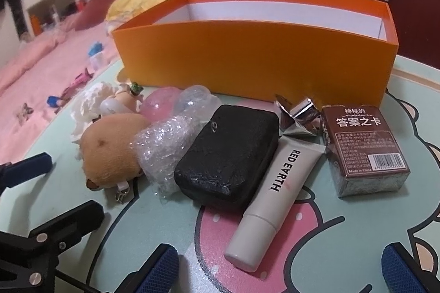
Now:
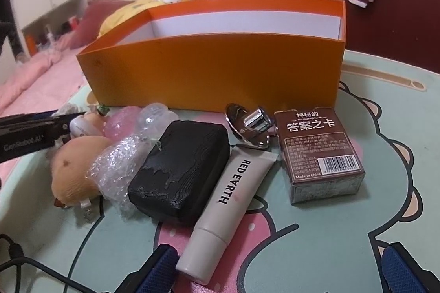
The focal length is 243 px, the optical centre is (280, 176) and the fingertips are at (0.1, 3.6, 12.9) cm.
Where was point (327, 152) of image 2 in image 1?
[376, 149]
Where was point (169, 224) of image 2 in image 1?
[212, 209]
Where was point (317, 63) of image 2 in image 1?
[366, 62]
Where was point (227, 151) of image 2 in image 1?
[276, 139]
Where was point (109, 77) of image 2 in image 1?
[146, 56]
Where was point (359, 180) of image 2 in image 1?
[403, 178]
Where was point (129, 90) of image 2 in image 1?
[166, 70]
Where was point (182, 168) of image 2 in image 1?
[236, 152]
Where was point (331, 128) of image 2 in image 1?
[378, 126]
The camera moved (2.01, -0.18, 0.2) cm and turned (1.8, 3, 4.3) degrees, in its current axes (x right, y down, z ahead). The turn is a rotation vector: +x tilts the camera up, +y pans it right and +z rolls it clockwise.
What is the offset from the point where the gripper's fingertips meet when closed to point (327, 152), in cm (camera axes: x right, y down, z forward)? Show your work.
Match in image 1: (376, 149)
Lens distortion: too large to triangulate
Depth: about 13.0 cm
Right of the camera = (x - centre x) * depth / focal length = (327 - 280) * 13.0 / 243 = 2.5 cm
Down from the camera = (y - centre y) * depth / focal length = (152 - 176) * 13.0 / 243 = -1.3 cm
Offset = (right, down, depth) - fingertips = (2.5, -1.3, 13.0) - (0.1, 3.6, 12.9) = (2.4, -4.9, 0.1) cm
Is that point where the fingertips would close? no
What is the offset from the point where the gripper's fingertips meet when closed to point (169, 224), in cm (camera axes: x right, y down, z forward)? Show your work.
Match in image 1: (212, 209)
Lens distortion: too large to triangulate
Depth: about 12.4 cm
Right of the camera: about -6.2 cm
Down from the camera: about 2.7 cm
Offset = (right, down, depth) - fingertips = (-6.2, 2.7, 12.4) - (0.1, 3.6, 12.9) = (-6.3, -0.9, -0.5) cm
Is that point where the fingertips would close? no
